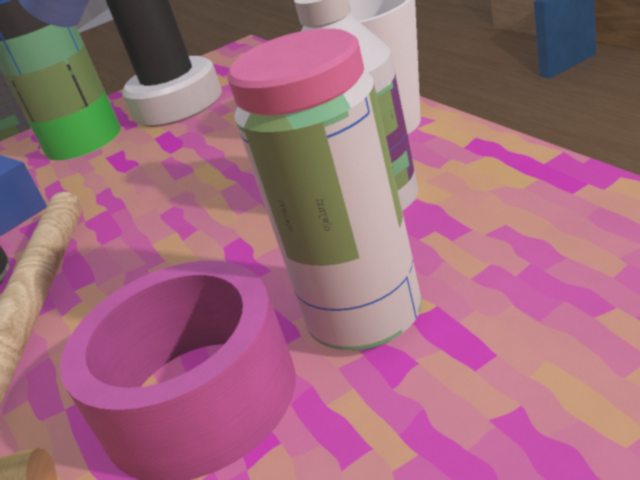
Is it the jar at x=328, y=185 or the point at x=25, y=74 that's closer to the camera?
the jar at x=328, y=185
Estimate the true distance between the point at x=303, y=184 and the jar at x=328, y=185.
0.010 m
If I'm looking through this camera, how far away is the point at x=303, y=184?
0.296 m
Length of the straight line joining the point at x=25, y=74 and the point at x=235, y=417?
0.440 m
